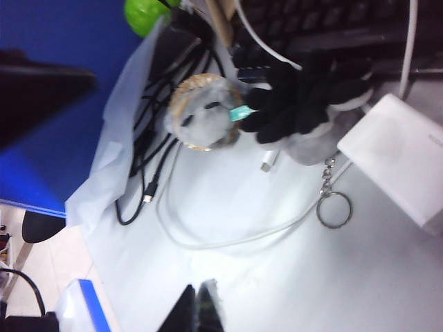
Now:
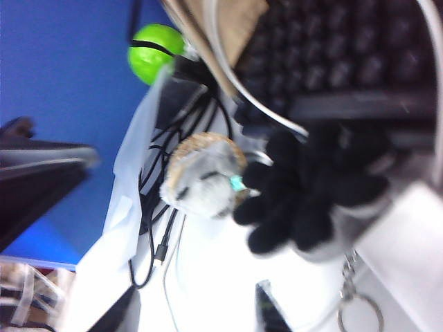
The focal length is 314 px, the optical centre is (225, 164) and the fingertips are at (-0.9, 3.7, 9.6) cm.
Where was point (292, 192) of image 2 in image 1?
[291, 105]
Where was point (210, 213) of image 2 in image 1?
[209, 141]
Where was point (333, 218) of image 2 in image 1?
[328, 112]
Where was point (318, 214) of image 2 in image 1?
[317, 109]
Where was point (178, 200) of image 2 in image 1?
[183, 127]
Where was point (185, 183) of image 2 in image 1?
[190, 111]
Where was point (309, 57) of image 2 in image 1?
[305, 4]
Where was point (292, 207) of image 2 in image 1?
[293, 112]
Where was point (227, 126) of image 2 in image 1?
[221, 74]
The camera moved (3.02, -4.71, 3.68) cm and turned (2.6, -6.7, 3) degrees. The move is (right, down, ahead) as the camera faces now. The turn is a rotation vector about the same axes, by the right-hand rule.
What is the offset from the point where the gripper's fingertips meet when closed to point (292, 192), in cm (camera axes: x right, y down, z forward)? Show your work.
In image 1: (291, 105)
Lens distortion: small
Corrected for the turn = (291, 105) rotated by (-2.6, 6.7, -3) degrees = (327, 114)
Parallax in y = 114 - 192 = -78 px
Pixels from centre = 114 - 164 = -50 px
Depth = (focal length · move down - pixels from centre · move ahead) / parallax = (314 · (-4.71) - (-50) · 3.68) / (-78) = (-1478.94 - (-184)) / (-78) = -1294.94 / (-78) = 16.6 cm
Right of the camera = (x - centre x) · depth / focal length = (292 - 225) · 16.6 / 314 = 3.5 cm
Down from the camera = (y - centre y) · depth / focal length = (192 - 164) · 16.6 / 314 = 1.5 cm
From the fingertips = (right, down, depth) - fingertips = (3.5, 1.5, 16.6) - (-0.9, 3.7, 9.6) = (4.4, -2.2, 7.0) cm
Between the fingers? no
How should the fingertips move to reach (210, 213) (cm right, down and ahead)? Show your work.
In image 1: (209, 141)
Lens distortion: small
Corrected for the turn = (209, 141) rotated by (-2.6, 6.7, -3) degrees = (245, 155)
Parallax in y = 155 - 213 = -58 px
Pixels from centre = 155 - 164 = -9 px
Depth = (focal length · move down - pixels from centre · move ahead) / parallax = (314 · (-4.71) - (-9) · 3.68) / (-58) = (-1478.94 - (-33.12)) / (-58) = -1445.82 / (-58) = 24.9 cm
Right of the camera = (x - centre x) · depth / focal length = (210 - 225) · 24.9 / 314 = -1.2 cm
Down from the camera = (y - centre y) · depth / focal length = (213 - 164) · 24.9 / 314 = 3.9 cm
From the fingertips = (right, down, depth) - fingertips = (-1.2, 3.9, 24.9) - (-0.9, 3.7, 9.6) = (-0.3, 0.2, 15.3) cm
Between the fingers? no
